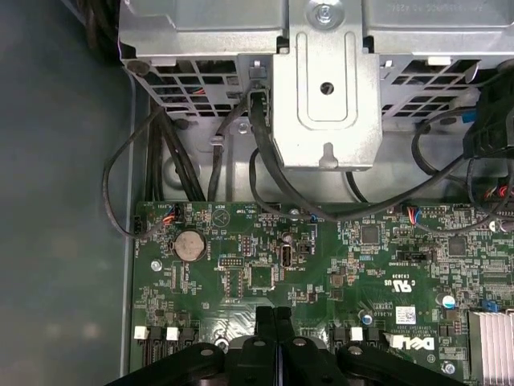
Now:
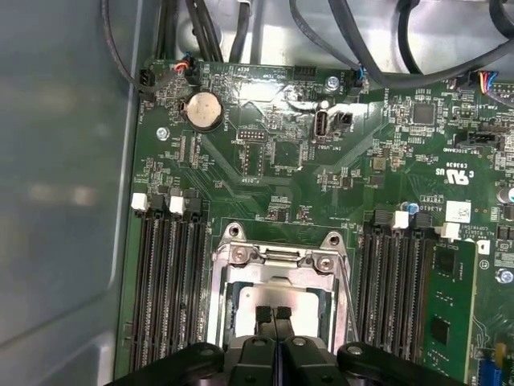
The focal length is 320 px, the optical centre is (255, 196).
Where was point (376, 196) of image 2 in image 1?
[337, 307]
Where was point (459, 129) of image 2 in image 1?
[400, 245]
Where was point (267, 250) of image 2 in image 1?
hidden
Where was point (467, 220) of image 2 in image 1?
[413, 322]
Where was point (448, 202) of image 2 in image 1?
[397, 307]
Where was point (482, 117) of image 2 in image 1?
[417, 235]
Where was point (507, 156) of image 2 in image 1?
[440, 266]
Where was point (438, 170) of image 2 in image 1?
[386, 281]
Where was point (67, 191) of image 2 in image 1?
[83, 349]
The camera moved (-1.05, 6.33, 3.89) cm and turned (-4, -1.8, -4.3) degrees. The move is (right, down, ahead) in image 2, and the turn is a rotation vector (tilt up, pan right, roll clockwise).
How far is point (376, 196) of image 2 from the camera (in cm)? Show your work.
In image 1: (337, 307)
Lens distortion: small
With the camera's turn undone = (337, 307) rotated by (4, 1.8, 4.3) degrees = (338, 289)
Shift in y = 289 - 196 = 93 px
Pixels from centre = 289 - 196 = 93 px
Depth = (focal length * move down - pixels from centre * move ahead) / shift = (320 * 6.33 - 93 * 3.89) / 93 = (2025.6 - 361.77) / 93 = 1663.83 / 93 = 17.9 cm
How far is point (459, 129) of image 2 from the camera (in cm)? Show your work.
In image 1: (400, 245)
Lens distortion: small
With the camera's turn undone = (400, 245) rotated by (4, 1.8, 4.3) degrees = (408, 234)
Shift in y = 234 - 129 = 105 px
Pixels from centre = 234 - 196 = 38 px
Depth = (focal length * move down - pixels from centre * move ahead) / shift = (320 * 6.33 - 38 * 3.89) / 105 = (2025.6 - 147.82) / 105 = 1877.78 / 105 = 17.9 cm
